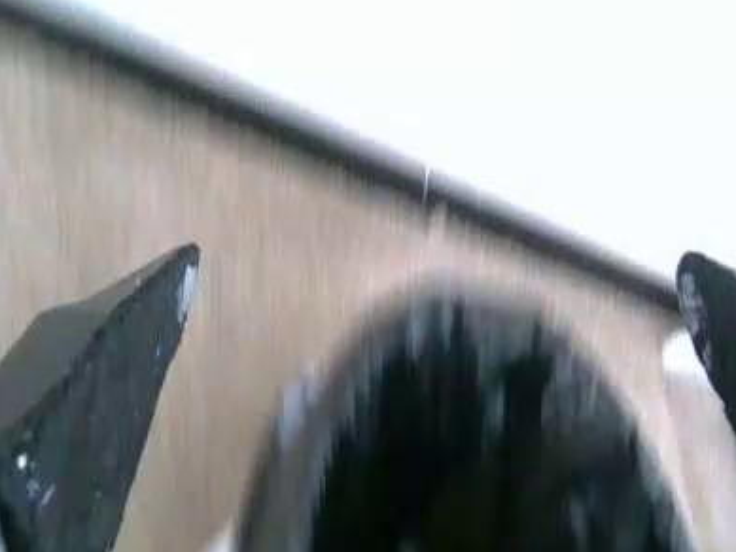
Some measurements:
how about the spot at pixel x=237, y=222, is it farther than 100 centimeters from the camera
no
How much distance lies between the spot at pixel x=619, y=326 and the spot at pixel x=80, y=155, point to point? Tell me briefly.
Somewhere around 68.1 centimeters.
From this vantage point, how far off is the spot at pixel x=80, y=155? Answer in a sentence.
It's 51.5 centimeters away.
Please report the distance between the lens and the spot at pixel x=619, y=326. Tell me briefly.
Estimated at 83.4 centimeters.
